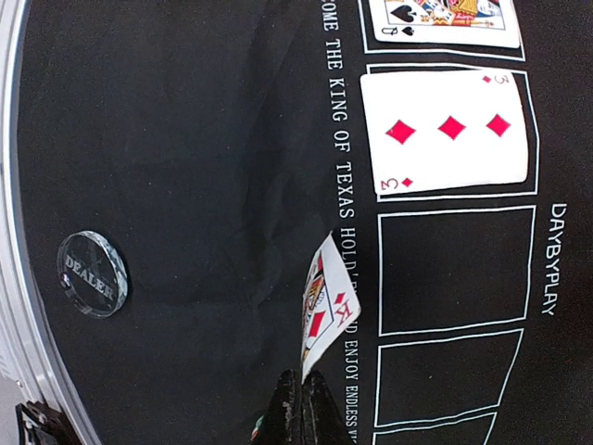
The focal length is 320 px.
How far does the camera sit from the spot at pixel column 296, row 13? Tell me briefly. Its depth is about 0.141 meters.
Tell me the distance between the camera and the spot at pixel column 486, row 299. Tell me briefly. The depth is 0.157 meters.
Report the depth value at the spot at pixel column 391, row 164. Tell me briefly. It's 0.148 meters away.
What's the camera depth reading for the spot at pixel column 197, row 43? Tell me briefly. That's 0.149 meters.
